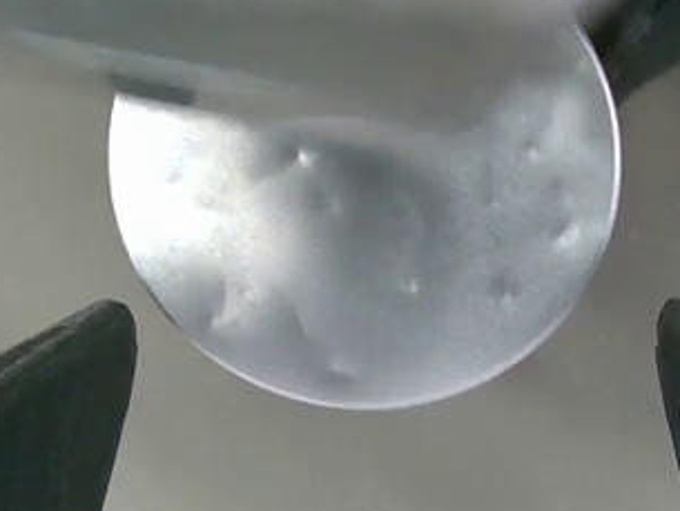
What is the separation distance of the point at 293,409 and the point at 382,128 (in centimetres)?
10.9

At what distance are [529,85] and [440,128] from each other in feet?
0.050

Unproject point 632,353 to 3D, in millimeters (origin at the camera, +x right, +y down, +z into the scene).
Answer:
(72, 24, 213)

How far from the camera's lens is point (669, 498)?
0.224 meters

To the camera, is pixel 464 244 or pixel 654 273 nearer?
pixel 464 244

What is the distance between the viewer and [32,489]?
11.4 cm

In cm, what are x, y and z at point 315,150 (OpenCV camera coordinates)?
(-0.4, -1.7, 13.9)

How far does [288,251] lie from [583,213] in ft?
0.159

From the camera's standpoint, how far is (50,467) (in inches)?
4.70

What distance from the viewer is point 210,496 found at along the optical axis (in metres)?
0.236

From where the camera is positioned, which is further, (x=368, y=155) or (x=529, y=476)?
(x=529, y=476)

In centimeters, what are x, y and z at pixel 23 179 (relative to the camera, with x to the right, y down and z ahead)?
(-7.5, -1.8, 21.4)

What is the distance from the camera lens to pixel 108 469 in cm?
14.3

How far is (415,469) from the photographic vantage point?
22.8cm

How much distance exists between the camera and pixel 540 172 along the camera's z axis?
13.8 cm

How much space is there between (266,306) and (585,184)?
56mm

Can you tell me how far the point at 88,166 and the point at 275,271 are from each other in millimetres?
85

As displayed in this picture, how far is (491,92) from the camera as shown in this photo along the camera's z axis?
13.4 cm

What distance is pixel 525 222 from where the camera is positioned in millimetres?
140
